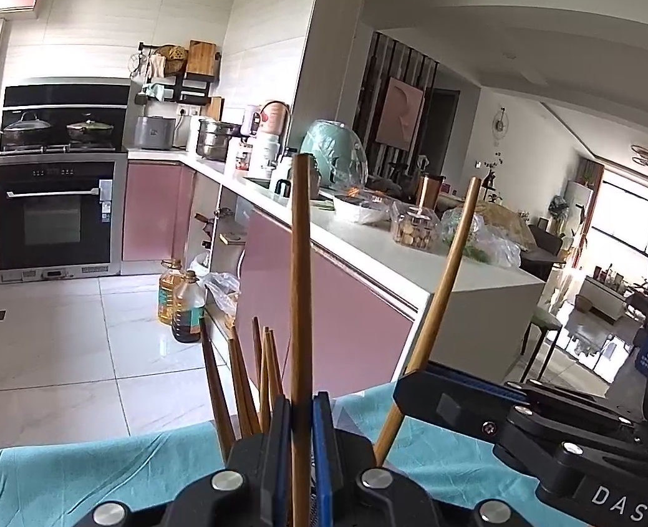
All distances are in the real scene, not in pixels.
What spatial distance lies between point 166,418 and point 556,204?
5.61 m

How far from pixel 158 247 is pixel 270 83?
1151mm

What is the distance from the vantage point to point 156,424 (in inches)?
44.65

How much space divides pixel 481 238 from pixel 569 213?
16.504 feet

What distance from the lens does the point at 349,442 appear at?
0.09 m

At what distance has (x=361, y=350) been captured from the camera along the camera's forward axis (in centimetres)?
85.5

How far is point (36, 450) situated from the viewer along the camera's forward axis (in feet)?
0.74

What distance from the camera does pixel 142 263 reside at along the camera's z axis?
2139 mm

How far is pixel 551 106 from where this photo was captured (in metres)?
3.93

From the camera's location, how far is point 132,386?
50.04 inches

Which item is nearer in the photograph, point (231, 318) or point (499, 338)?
point (499, 338)

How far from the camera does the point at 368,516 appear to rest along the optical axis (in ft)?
0.20

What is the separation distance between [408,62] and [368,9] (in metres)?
0.97

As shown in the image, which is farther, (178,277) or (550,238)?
(550,238)

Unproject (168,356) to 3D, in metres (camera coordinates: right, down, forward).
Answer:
(-0.661, 0.387, 1.507)

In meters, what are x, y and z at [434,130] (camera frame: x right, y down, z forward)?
(1.217, -1.483, 3.936)

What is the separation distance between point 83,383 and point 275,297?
83.2cm

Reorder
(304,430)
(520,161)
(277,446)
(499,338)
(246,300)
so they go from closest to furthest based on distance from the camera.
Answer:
1. (277,446)
2. (304,430)
3. (499,338)
4. (246,300)
5. (520,161)

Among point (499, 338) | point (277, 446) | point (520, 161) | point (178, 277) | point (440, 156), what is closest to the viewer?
point (277, 446)

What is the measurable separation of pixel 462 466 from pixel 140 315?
69.65 inches

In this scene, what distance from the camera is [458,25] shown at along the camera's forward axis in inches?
98.09

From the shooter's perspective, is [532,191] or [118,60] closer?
[118,60]

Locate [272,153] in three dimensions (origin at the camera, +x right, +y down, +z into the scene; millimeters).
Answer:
(-224, -494, 1661)
